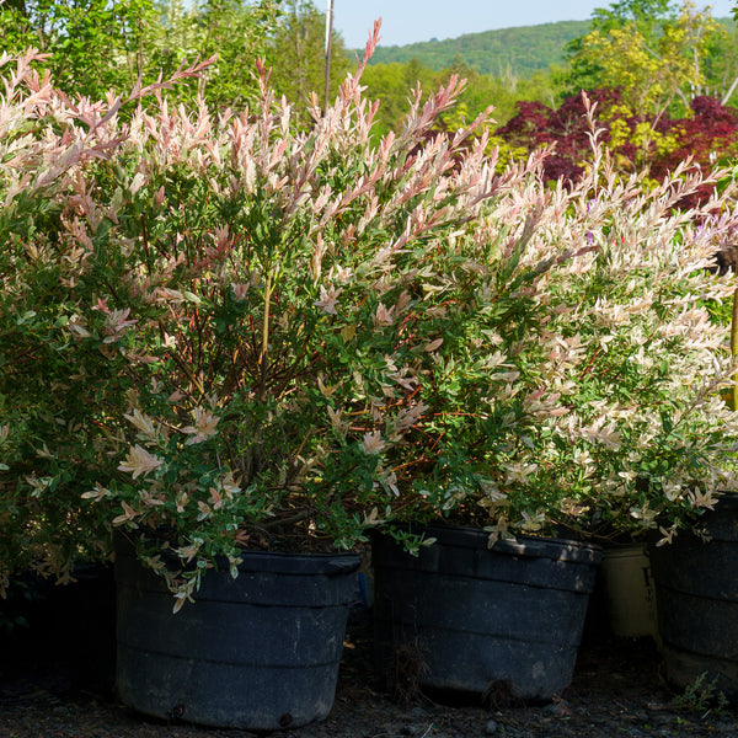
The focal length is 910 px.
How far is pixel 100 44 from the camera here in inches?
278

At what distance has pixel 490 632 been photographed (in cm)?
304

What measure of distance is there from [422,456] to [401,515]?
20cm

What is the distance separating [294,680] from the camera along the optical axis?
108 inches

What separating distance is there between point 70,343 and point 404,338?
97 cm

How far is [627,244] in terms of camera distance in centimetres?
296

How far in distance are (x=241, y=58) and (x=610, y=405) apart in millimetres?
6163

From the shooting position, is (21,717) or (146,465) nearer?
(146,465)

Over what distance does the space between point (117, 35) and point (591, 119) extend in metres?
5.48

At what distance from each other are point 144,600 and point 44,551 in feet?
1.37

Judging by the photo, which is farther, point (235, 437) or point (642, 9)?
point (642, 9)

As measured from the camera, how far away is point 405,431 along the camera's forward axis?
265 centimetres

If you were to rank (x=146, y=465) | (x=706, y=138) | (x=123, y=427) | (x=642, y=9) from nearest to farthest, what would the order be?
(x=146, y=465), (x=123, y=427), (x=706, y=138), (x=642, y=9)

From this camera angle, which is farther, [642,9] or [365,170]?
[642,9]

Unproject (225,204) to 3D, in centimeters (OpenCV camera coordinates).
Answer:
(-38, -44, 240)

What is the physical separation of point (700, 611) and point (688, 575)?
0.43ft

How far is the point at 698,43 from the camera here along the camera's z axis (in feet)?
83.6

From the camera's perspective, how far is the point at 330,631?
2799 millimetres

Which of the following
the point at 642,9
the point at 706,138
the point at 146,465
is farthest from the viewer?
the point at 642,9

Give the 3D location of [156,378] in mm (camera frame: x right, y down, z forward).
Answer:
(-636, 28, 2717)

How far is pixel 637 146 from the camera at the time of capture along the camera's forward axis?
572 inches

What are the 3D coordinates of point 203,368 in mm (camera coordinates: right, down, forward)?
(-516, -2, 2828)

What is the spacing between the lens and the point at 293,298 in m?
2.55
